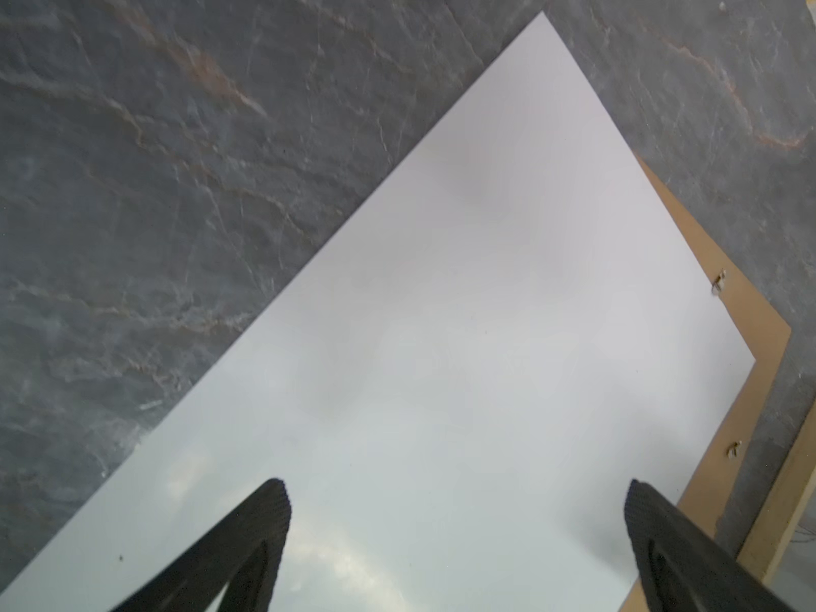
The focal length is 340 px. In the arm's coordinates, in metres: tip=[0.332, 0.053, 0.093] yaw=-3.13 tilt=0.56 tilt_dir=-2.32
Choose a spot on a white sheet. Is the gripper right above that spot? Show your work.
White sheet: pixel (501, 355)
Going straight down, the gripper lands at: (388, 400)
Error right in the image ≈ 0.063 m
Error up in the image ≈ 0.016 m
Image right, in the arm's axes = (cos(yaw), sin(yaw)) = (cos(-3.13), sin(-3.13)) = (-1.000, -0.012)
Image up, in the arm's axes = (-sin(yaw), cos(yaw)) = (0.012, -1.000)
Move = error right × image right + error up × image up = 0.063 × (-1.000, -0.012) + 0.016 × (0.012, -1.000) = (-0.063, -0.017) m
Target = tip + move = (0.332, 0.053) + (-0.063, -0.017) = (0.269, 0.036) m
Distance to move = √((-0.063)² + (-0.017)²) = 0.065 m
Lined up (within 0.02 m)? 0.065 ≥ 0.02, so no
